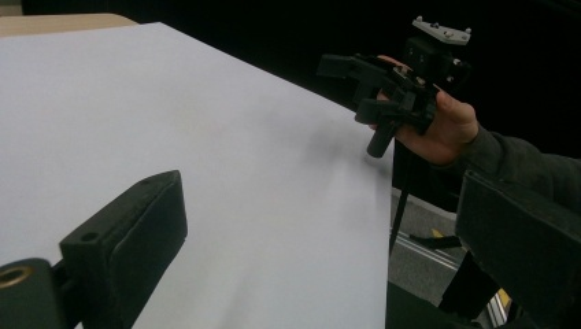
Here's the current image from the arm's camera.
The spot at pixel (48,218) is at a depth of 20.0 centimetres.
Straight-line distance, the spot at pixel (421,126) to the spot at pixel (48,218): 31.3 centimetres.
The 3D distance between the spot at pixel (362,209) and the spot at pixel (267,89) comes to 26.6 centimetres.
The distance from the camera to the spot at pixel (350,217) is 31.4 centimetres.
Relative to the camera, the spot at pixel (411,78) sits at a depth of 32.9 centimetres.
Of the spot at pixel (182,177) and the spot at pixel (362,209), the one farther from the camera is the spot at pixel (362,209).
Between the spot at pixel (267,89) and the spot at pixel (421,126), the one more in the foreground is the spot at pixel (421,126).
